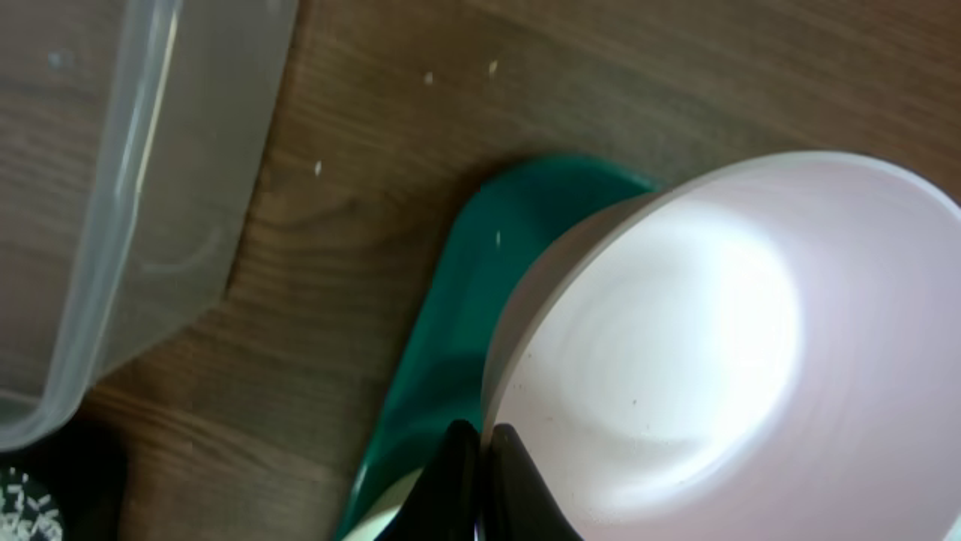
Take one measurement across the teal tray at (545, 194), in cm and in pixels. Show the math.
Actual size ≈ 17.0 cm
Edges: (356, 478), (587, 158)
Apparent size = √((587 − 356)² + (478 − 158)²) = 395 px
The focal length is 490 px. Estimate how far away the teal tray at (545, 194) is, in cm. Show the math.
Distance from the camera = focal length × actual size ÷ apparent size = 490 × 17.0 ÷ 395 = 21.1 cm
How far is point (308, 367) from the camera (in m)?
0.220
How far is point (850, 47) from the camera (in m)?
0.198
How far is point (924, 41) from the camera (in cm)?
19.7
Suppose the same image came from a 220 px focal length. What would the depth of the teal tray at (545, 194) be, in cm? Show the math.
Distance from the camera = focal length × actual size ÷ apparent size = 220 × 17.0 ÷ 395 = 9.5 cm
